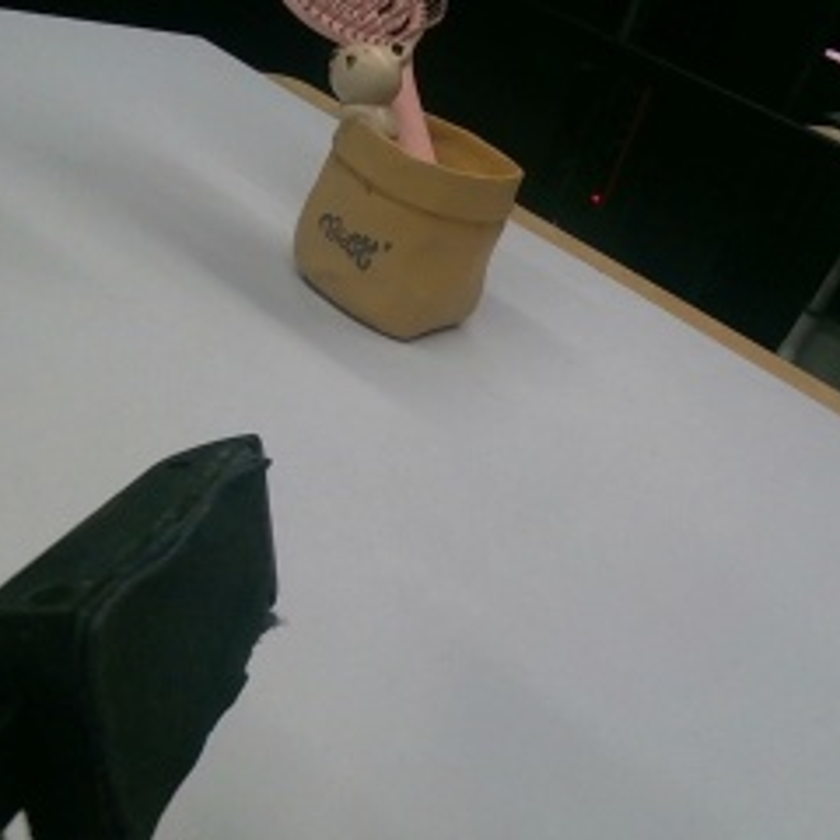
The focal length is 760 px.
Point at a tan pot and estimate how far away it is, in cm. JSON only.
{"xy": [404, 218], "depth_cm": 29.6}
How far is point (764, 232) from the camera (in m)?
1.689
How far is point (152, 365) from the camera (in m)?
0.251
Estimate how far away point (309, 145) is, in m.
0.497
